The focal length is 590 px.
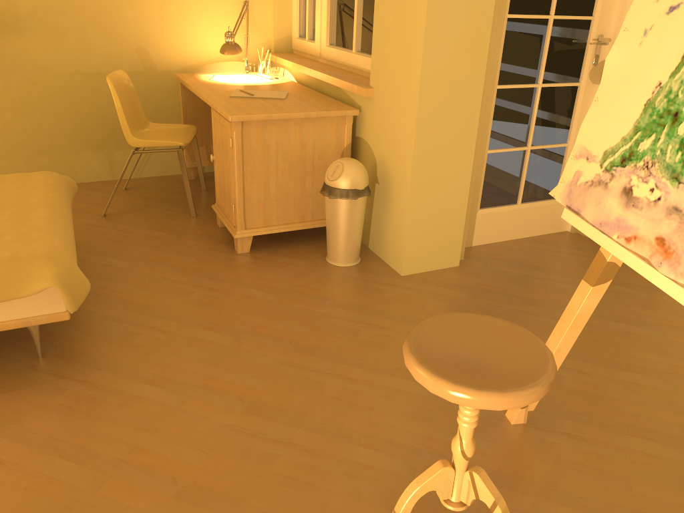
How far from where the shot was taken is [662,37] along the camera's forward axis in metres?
1.46

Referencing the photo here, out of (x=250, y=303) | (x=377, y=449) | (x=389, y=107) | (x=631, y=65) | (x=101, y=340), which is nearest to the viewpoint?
(x=631, y=65)

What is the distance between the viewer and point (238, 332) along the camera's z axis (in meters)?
2.40

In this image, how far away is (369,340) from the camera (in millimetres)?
2388

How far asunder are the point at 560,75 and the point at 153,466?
106 inches

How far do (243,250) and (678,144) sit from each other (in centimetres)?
217

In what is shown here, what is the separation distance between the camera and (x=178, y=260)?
298 cm

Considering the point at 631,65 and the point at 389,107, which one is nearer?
the point at 631,65

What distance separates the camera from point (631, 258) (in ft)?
4.65

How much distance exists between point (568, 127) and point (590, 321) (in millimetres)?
1217

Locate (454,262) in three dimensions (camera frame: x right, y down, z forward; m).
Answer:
(0.58, 0.03, 3.04)

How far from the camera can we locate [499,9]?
2780 mm

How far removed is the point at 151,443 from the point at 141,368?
1.35 ft

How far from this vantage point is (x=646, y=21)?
5.02 ft

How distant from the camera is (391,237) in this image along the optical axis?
2968 millimetres

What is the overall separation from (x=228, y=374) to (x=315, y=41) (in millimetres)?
2455

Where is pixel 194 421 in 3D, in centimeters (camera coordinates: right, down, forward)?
(-47, 53, 191)

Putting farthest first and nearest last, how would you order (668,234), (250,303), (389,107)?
(389,107) > (250,303) > (668,234)

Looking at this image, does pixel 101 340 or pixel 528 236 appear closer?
pixel 101 340

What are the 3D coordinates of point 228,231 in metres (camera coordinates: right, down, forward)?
(-0.64, -0.14, 3.36)

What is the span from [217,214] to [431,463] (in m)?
2.00

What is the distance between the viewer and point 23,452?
69.2 inches

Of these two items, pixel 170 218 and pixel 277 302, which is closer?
pixel 277 302
